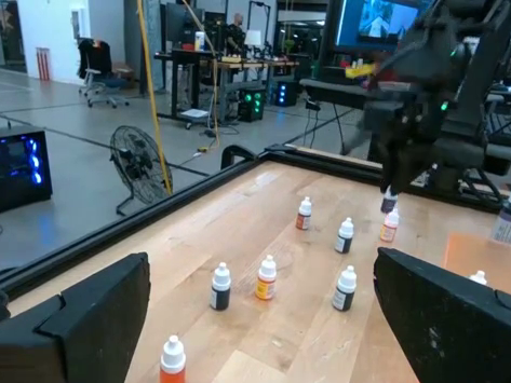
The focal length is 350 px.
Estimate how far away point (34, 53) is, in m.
5.01
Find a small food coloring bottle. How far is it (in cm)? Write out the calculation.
Location: (269, 268)
Edge pixels: (263, 299), (271, 256)
Span in the image = sqrt((271 - 263)^2 + (299 - 256)^2) = 44 px
True span: about 4.7 cm
Depth = focal length * true span / span in the image = 350 * 4.7 / 44 = 37.4 cm
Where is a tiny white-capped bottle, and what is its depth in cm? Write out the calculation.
Location: (344, 297)
Edge pixels: (340, 310), (352, 265)
Span in the image = sqrt((352 - 340)^2 + (310 - 265)^2) = 47 px
True span: about 4.9 cm
Depth = focal length * true span / span in the image = 350 * 4.9 / 47 = 36.5 cm
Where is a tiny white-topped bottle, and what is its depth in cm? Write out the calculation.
Location: (346, 232)
Edge pixels: (341, 253), (348, 218)
Span in the image = sqrt((348 - 341)^2 + (253 - 218)^2) = 36 px
True span: about 4.8 cm
Depth = focal length * true span / span in the image = 350 * 4.8 / 36 = 46.7 cm
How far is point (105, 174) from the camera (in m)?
2.66
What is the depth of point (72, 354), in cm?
6.3
